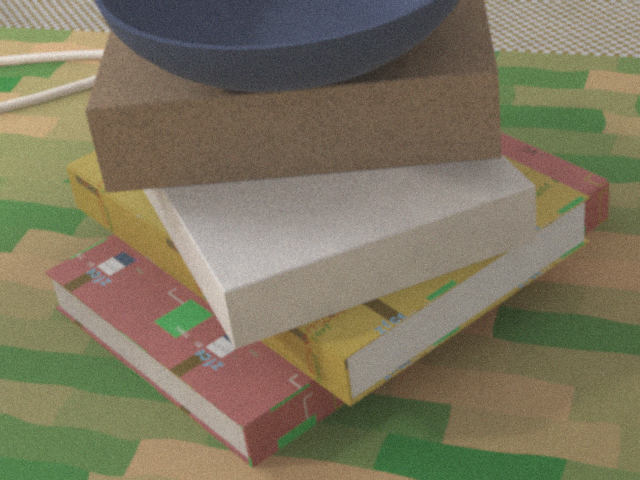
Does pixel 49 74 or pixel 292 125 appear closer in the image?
pixel 292 125

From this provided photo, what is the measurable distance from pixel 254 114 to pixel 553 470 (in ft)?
0.683

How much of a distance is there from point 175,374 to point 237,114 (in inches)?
4.90

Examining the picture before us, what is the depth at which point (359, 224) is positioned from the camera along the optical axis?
0.579 metres

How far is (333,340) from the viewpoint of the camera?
568mm

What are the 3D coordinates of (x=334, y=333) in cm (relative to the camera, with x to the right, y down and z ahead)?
(0.6, 4.1, 57.2)

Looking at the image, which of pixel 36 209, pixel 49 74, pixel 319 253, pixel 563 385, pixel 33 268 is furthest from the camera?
pixel 49 74

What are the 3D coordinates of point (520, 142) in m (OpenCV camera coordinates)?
(0.113, -0.055, 0.729)

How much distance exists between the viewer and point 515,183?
0.591 m

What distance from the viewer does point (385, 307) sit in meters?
0.582

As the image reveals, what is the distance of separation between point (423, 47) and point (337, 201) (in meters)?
0.083

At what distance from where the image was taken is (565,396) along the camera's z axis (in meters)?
0.599

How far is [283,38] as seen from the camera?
62.1 cm

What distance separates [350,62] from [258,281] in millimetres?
101

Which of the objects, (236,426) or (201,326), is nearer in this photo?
(236,426)

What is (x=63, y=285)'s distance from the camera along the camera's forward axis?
67.0 cm

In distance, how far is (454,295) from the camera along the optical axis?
596mm
